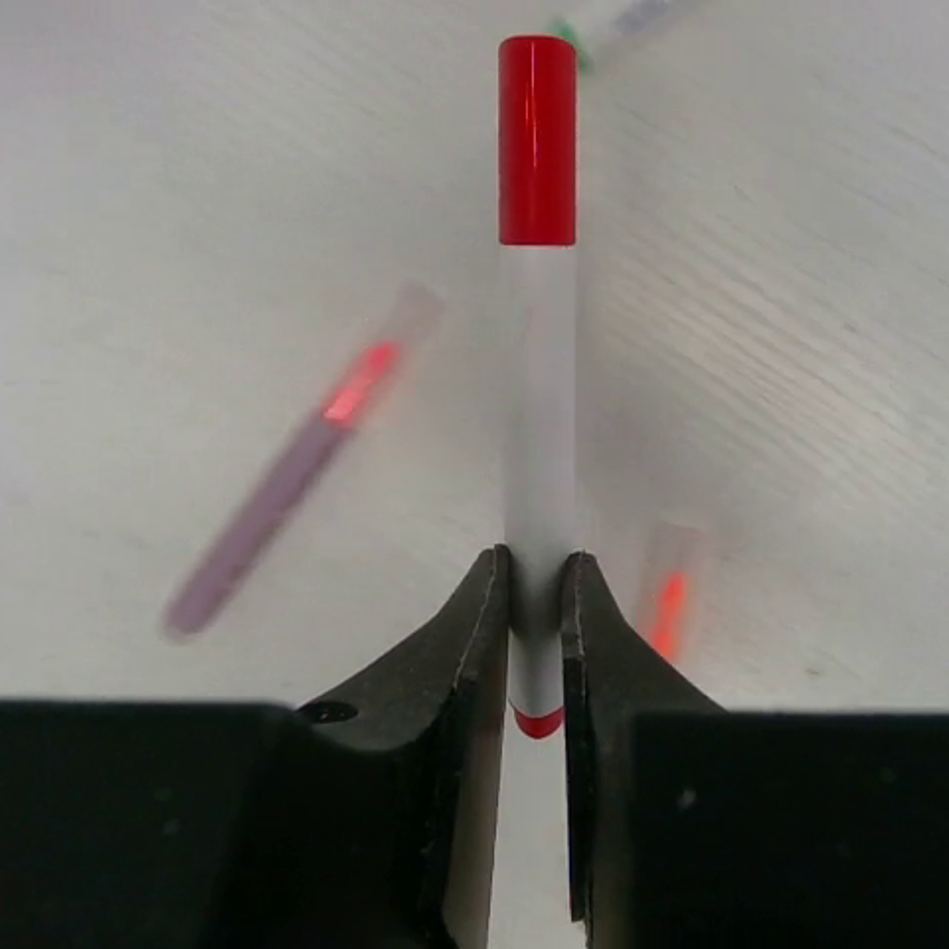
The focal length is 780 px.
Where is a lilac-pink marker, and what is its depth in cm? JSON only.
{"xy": [232, 554], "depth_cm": 21.6}
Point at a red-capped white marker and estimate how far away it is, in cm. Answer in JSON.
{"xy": [536, 64], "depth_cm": 11.6}
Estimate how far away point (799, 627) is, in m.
0.210
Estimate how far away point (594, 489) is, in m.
0.211
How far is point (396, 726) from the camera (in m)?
0.069
